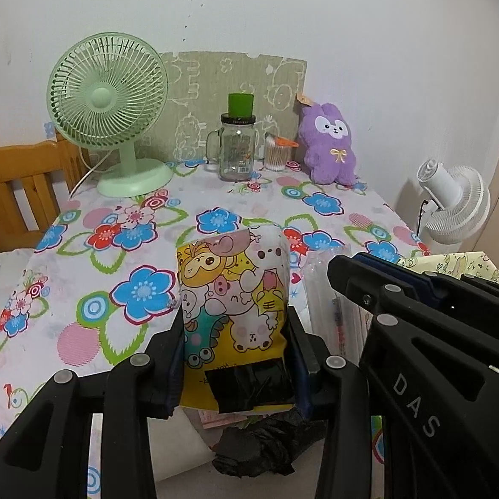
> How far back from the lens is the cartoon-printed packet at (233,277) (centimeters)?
9.8
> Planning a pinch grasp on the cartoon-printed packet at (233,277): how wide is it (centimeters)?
3.8
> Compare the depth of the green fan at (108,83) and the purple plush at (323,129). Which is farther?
purple plush
